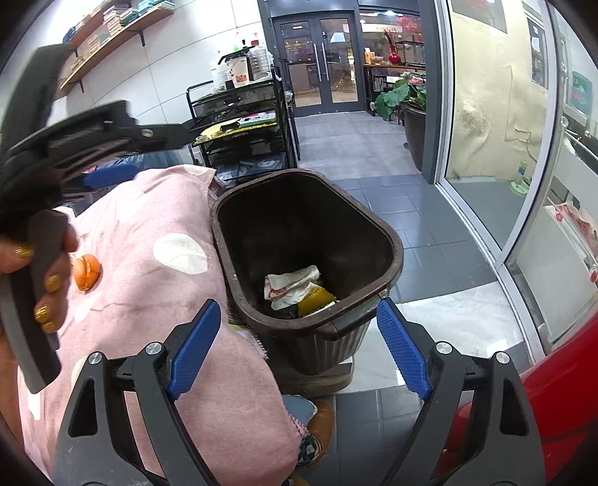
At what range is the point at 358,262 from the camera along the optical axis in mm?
375

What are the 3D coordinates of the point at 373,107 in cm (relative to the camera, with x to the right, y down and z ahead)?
(131.2, -239.4, 344.3)

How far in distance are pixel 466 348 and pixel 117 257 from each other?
3.472 ft

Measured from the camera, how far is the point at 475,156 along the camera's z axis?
1.207m

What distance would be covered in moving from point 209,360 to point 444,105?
1.583m

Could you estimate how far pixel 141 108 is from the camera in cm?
104.4

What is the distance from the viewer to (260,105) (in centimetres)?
75.0

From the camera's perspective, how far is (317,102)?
374.2 cm

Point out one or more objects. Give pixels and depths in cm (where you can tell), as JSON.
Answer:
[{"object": "dark brown trash bin", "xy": [392, 239], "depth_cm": 26.7}, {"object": "orange peel", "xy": [86, 271]}, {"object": "black wire shelf cart", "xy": [242, 127]}, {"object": "brown shoe", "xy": [323, 423], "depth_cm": 52.2}, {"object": "yellow wrapper", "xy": [317, 299], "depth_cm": 49.2}, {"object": "glass sliding door", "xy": [497, 150]}]

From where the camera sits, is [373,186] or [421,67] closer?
[373,186]

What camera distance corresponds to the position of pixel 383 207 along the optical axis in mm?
1332

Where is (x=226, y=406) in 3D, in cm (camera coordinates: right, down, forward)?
(-5.4, 12.2, 13.2)

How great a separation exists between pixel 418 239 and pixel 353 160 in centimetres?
134.9

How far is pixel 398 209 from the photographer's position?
1.304m

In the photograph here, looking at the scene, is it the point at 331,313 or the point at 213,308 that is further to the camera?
the point at 331,313

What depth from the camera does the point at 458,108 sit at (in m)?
0.991

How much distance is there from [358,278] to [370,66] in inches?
165.04

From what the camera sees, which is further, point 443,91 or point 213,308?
point 443,91
